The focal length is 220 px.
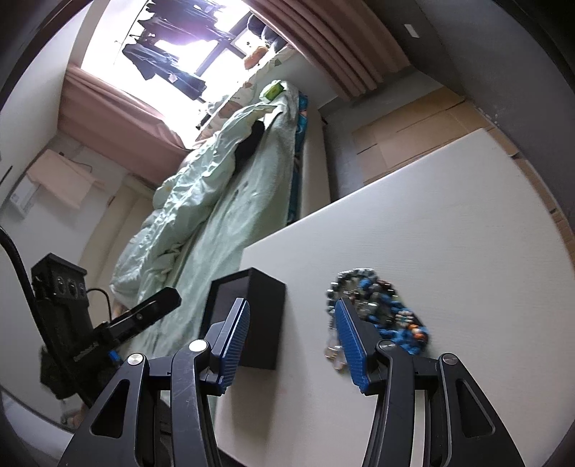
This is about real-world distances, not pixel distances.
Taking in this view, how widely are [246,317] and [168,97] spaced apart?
271.6 cm

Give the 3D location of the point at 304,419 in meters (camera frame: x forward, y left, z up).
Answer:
(0.170, -0.014, -0.169)

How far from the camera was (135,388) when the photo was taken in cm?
4.9

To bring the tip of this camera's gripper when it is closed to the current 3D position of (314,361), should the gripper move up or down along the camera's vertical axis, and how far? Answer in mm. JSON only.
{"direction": "down", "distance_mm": 78}

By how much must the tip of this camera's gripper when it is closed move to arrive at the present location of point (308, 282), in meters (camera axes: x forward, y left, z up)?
(0.132, -0.020, -0.005)

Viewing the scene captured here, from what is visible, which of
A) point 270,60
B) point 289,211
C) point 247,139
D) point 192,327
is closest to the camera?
point 192,327

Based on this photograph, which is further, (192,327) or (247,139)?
(247,139)

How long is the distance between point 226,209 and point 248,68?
6.286 ft

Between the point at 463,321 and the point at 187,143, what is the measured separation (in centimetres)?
208.2

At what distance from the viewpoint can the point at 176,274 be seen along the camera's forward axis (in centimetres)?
66.7

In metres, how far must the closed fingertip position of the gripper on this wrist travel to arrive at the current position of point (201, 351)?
0.067

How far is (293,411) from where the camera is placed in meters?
0.183

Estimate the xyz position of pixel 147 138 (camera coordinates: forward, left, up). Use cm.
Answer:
(150.7, 128.6, 98.2)

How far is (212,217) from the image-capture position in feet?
2.224

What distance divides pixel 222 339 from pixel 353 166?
3.556 ft

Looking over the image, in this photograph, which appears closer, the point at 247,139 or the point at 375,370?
the point at 375,370

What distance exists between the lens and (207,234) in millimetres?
640

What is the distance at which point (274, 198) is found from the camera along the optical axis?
55.5cm

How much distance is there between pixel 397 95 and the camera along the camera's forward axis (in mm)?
996

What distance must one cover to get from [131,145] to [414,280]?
7.839ft

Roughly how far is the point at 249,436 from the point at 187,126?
2.524 m

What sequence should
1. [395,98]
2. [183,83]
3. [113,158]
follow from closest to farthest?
[395,98]
[183,83]
[113,158]

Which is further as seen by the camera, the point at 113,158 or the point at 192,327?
the point at 113,158

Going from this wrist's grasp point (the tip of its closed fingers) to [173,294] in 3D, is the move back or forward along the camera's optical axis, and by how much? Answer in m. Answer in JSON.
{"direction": "forward", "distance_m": 0.023}

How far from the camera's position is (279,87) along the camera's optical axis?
1.010m

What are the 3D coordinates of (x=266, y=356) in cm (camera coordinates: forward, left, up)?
(22.8, 2.7, -12.2)

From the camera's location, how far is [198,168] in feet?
3.713
